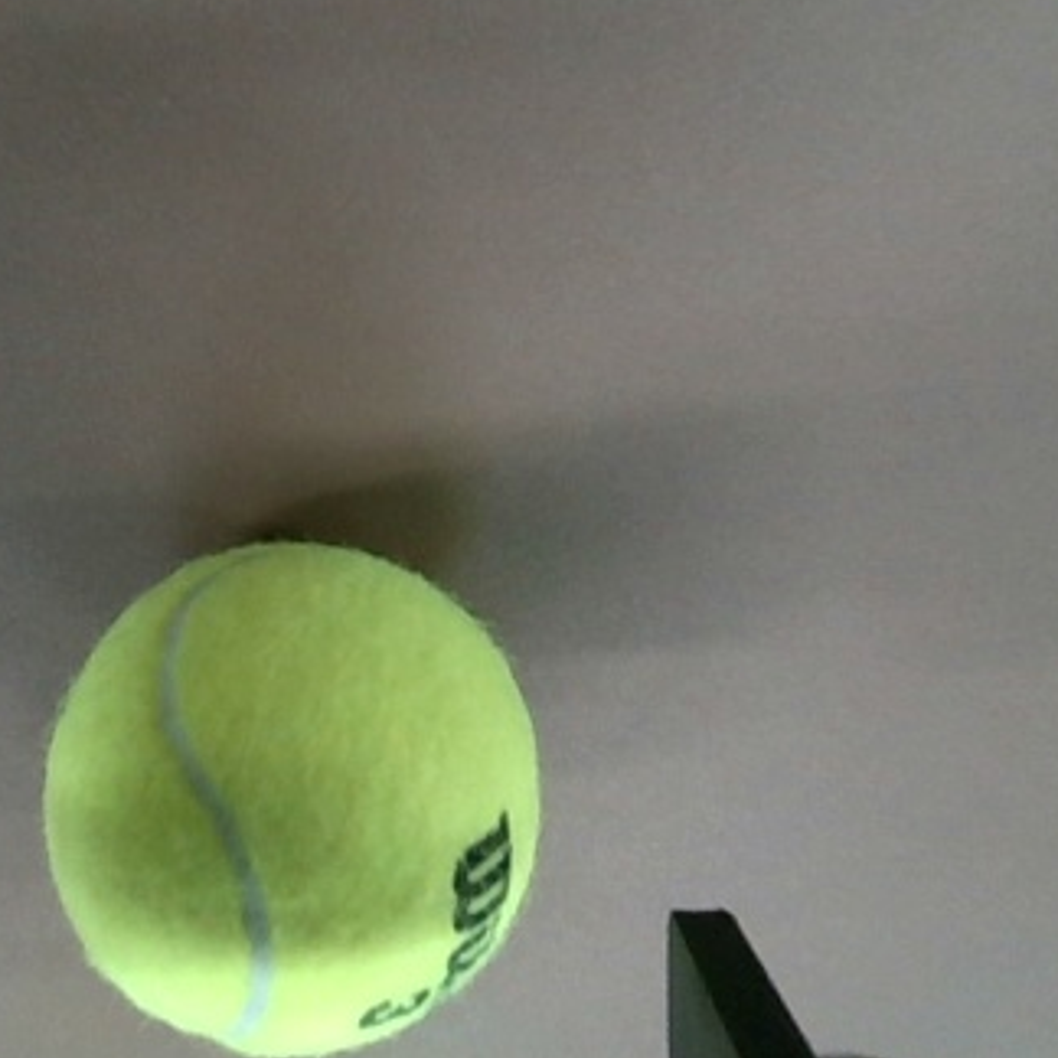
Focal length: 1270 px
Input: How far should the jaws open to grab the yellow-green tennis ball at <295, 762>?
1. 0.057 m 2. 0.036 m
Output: 1
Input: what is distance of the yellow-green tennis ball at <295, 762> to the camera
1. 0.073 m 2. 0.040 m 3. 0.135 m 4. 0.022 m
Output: 3
